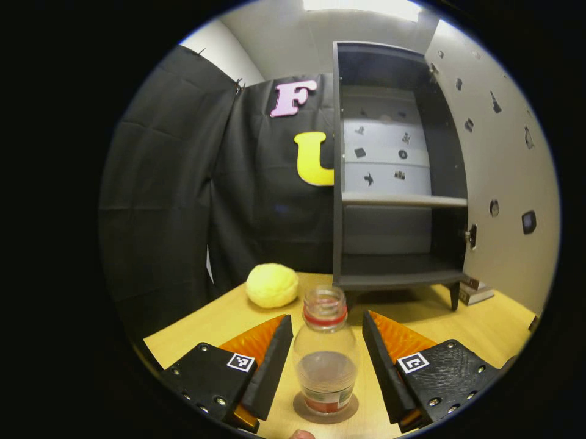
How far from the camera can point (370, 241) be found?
0.669 m

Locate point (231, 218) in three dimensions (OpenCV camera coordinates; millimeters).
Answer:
(-354, -6, 1078)

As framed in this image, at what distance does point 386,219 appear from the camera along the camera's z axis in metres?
0.645

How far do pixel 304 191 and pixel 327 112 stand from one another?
0.500m

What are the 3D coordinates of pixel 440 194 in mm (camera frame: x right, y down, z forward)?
(479, -97, 499)

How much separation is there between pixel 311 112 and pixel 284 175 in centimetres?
43.0

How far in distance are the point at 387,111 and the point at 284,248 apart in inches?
34.55

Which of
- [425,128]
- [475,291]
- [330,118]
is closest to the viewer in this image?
[475,291]

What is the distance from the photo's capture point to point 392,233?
25.42 inches

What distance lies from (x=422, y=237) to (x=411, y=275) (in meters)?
0.323

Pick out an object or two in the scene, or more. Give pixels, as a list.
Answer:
- wooden table (218, 317)

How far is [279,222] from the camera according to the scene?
955mm

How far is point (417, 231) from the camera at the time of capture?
619 mm

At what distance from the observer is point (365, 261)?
21.78 inches

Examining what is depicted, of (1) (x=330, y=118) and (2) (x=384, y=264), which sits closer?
(2) (x=384, y=264)

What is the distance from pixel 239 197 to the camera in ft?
3.328

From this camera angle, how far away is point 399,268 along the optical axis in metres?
0.451

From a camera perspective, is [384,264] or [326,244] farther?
[326,244]
